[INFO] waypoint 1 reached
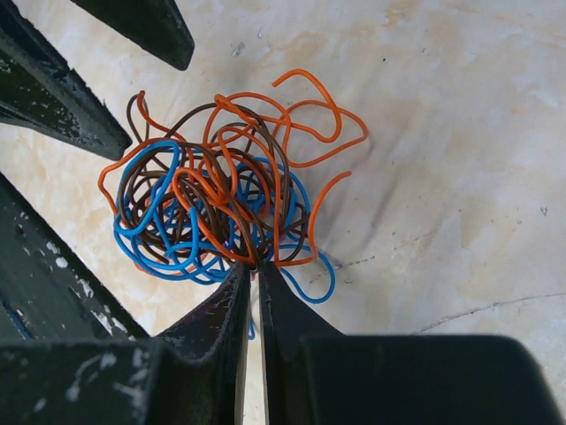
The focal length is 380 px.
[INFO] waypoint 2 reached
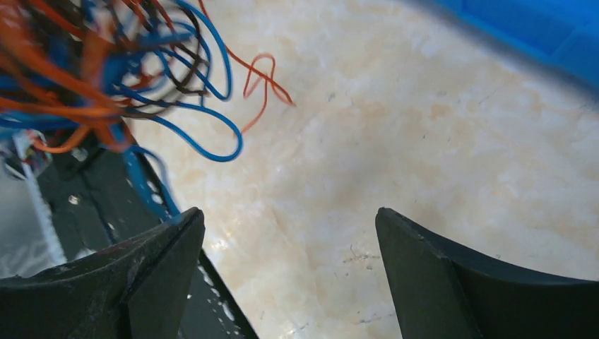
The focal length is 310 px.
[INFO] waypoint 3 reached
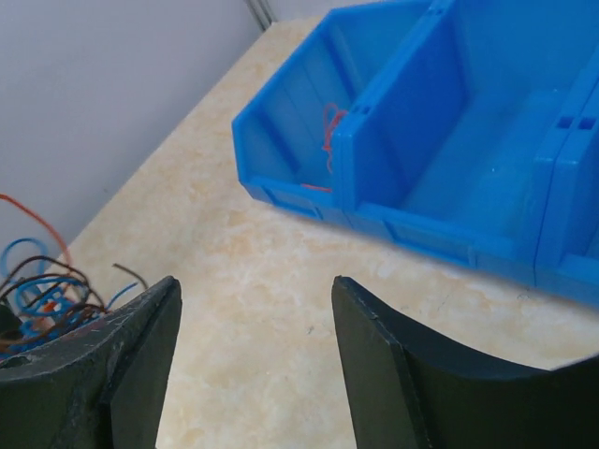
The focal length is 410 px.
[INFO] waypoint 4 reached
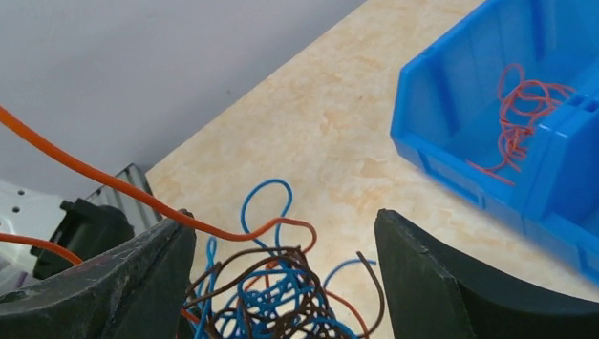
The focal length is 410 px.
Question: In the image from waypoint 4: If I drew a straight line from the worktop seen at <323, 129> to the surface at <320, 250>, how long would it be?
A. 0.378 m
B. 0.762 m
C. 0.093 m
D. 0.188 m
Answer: D.

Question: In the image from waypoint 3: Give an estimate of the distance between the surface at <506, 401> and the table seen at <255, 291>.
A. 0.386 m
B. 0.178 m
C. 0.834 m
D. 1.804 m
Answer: A.

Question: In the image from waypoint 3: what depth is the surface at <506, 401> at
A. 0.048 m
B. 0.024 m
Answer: A.

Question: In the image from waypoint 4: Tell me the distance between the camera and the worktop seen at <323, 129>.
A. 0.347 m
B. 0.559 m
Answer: B.

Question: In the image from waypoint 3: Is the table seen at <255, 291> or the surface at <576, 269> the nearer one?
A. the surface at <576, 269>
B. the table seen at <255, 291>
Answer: A.

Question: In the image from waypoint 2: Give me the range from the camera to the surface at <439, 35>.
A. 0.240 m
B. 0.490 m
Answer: A.

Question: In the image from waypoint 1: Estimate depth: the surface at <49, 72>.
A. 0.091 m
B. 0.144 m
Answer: A.

